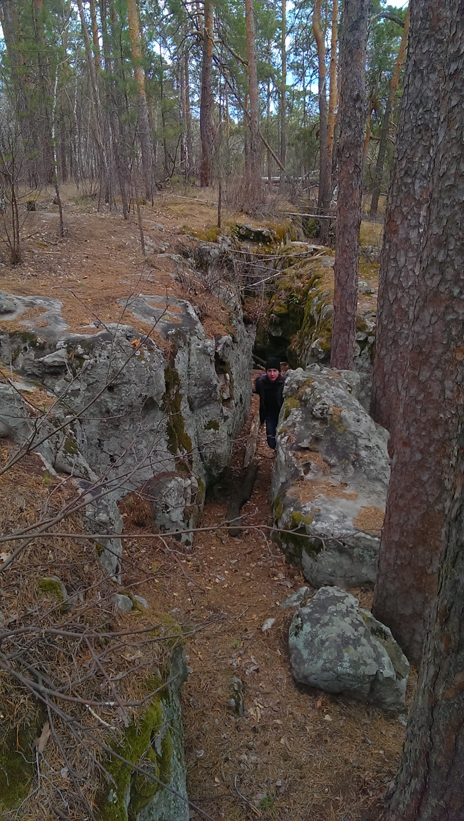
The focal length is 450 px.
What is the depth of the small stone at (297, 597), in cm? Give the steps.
Edges: (283, 609), (310, 588)
Real size ≈ 28.7 cm
Size in the image = √((310 − 283)² + (609 − 588)²) = 34 px
Depth = focal length × real size / size in the image = 450 × 28.7 / 34 = 379.9 cm
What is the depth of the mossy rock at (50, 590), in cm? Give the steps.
Edges: (37, 582), (67, 594)
Real size ≈ 17.0 cm
Size in the image = √((67 − 37)² + (594 − 582)²) = 32 px
Depth = focal length × real size / size in the image = 450 × 17.0 / 32 = 239.1 cm
